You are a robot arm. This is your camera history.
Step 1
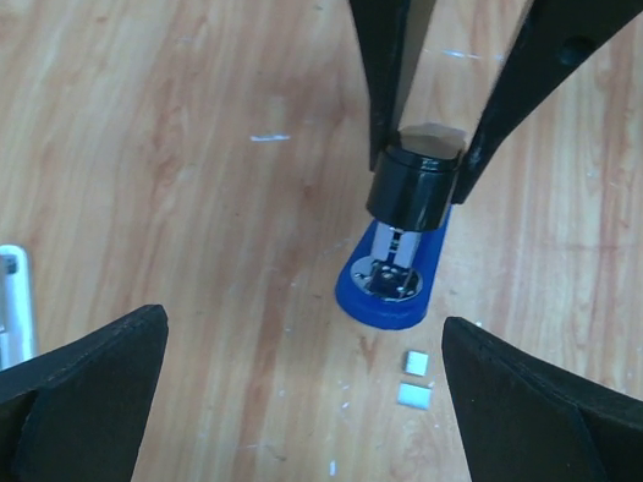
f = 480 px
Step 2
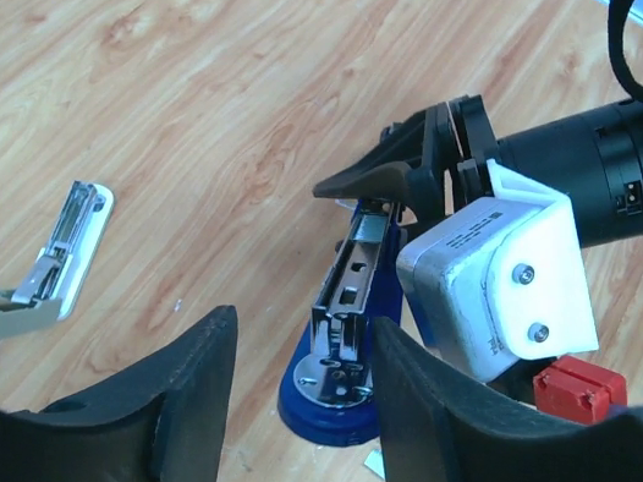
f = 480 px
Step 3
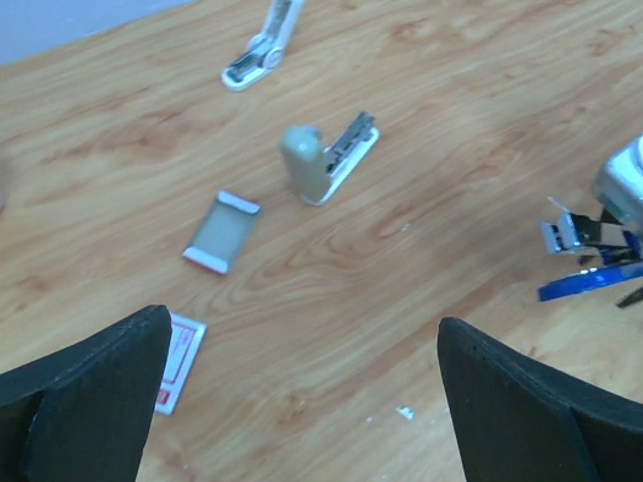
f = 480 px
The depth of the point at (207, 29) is 0.518 m.
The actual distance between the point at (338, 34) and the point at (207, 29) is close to 0.143 m.
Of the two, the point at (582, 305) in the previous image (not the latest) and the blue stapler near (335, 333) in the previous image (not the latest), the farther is the blue stapler near (335, 333) in the previous image (not the latest).
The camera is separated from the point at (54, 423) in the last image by 0.080 m.
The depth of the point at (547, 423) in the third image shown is 0.081 m.
